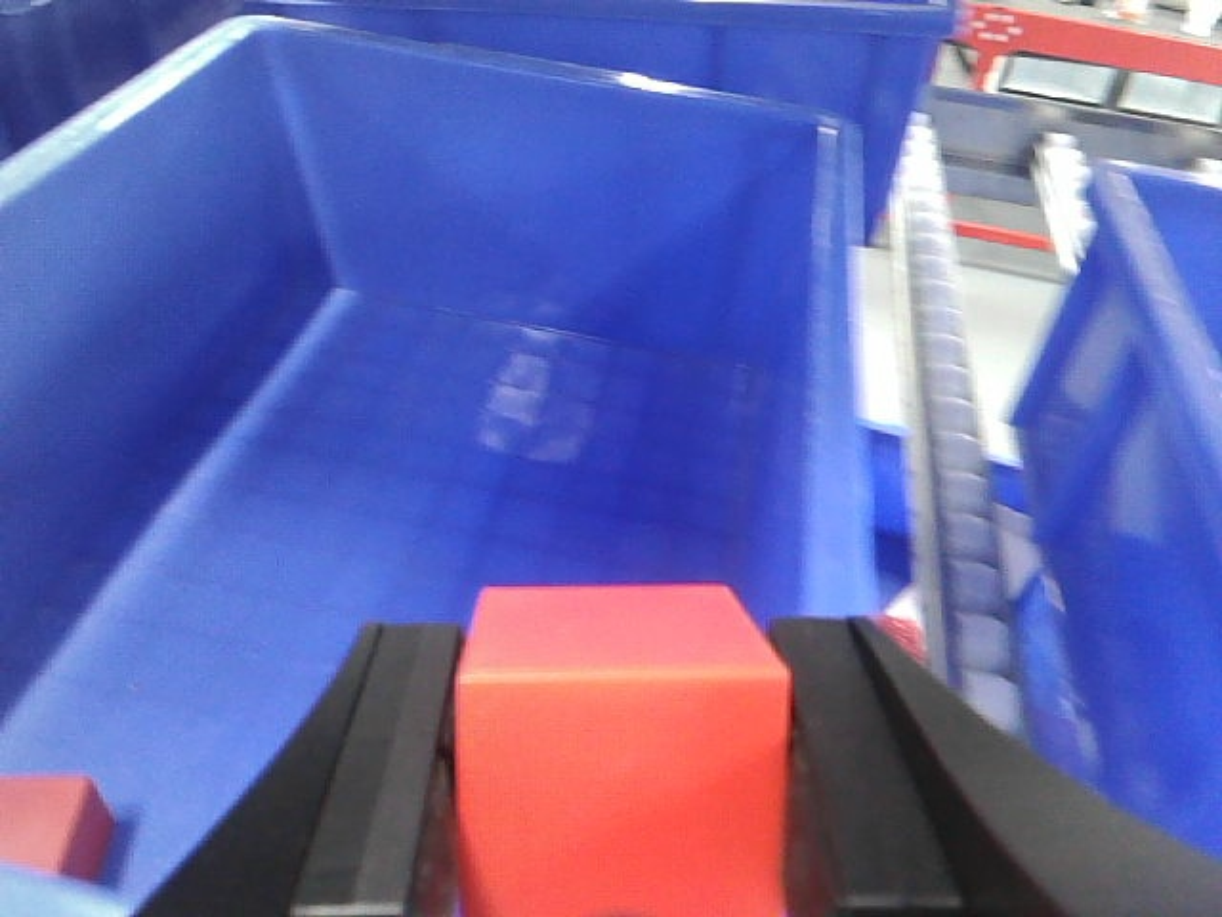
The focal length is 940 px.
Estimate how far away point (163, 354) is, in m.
0.495
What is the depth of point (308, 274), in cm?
62.0
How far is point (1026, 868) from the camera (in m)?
0.063
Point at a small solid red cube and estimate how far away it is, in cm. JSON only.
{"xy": [625, 707], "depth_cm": 9.4}
